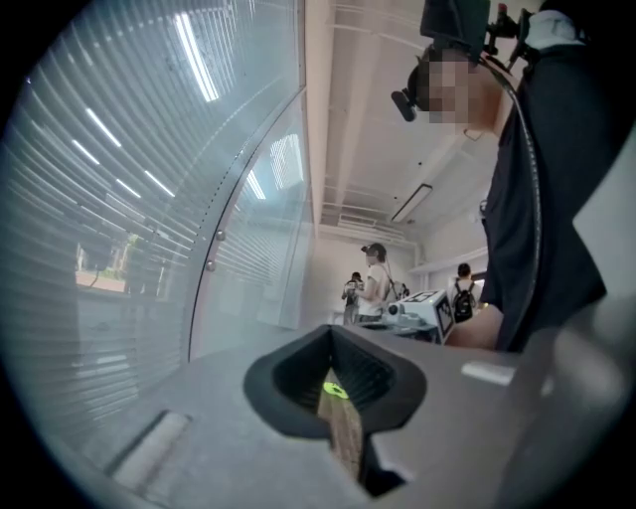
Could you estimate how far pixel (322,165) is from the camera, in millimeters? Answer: Depth: 2598 millimeters.
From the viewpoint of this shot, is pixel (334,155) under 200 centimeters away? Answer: Nope.
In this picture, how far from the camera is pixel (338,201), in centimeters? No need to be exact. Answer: Approximately 364 centimeters.
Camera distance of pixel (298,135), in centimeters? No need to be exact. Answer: It's roughly 108 centimeters from the lens.
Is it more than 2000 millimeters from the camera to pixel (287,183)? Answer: Nope.
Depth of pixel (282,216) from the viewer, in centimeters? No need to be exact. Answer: 112 centimeters, roughly.
